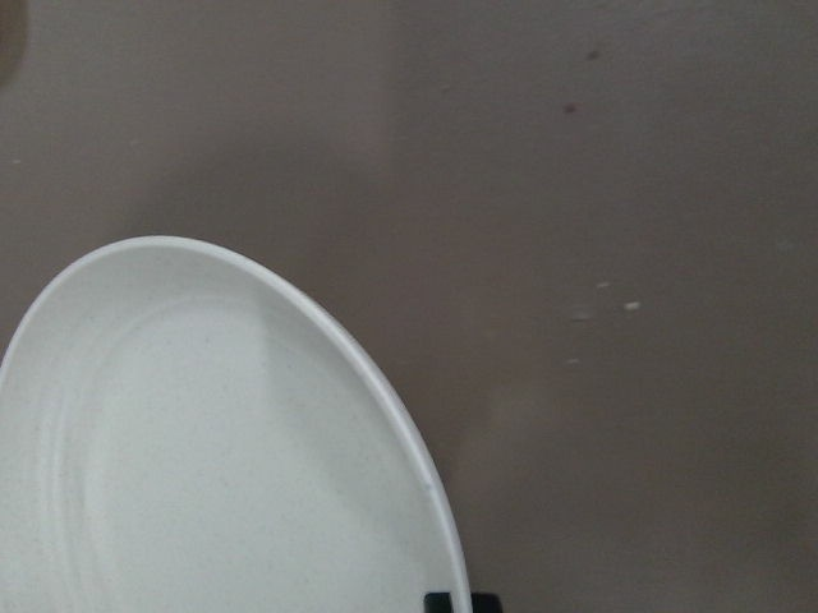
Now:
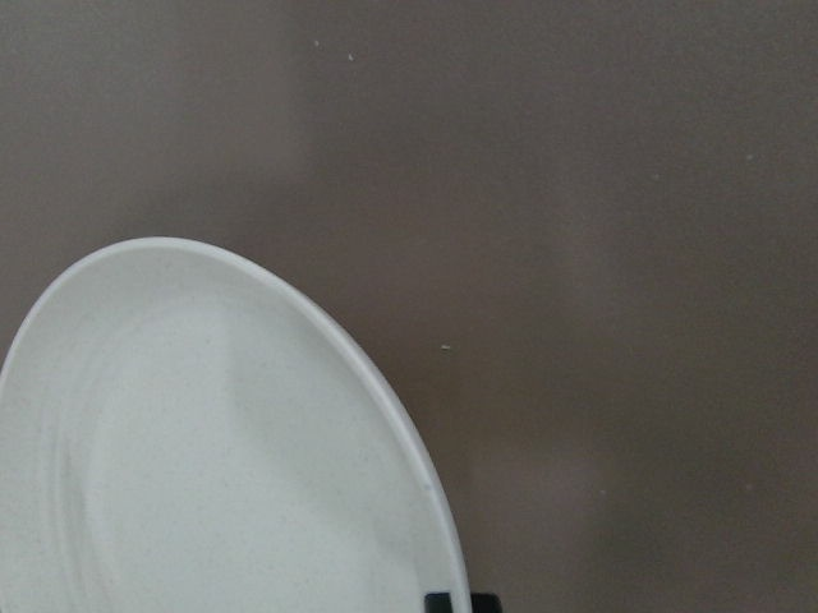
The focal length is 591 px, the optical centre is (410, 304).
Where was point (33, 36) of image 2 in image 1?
out of view
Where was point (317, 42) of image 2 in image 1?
out of view
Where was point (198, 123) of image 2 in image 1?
out of view
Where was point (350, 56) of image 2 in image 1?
out of view
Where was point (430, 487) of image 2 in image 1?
moved
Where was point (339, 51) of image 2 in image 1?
out of view
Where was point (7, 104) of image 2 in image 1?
out of view
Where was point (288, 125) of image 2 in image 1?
out of view
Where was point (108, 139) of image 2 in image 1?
out of view
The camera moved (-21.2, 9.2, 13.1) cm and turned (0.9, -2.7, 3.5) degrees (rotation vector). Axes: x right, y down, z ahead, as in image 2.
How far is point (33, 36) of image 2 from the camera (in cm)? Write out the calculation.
Match in image 1: out of view, so can't triangulate
Depth by eye: about 25.2 cm
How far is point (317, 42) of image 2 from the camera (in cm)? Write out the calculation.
Match in image 1: out of view, so can't triangulate
Depth by eye: about 20.6 cm
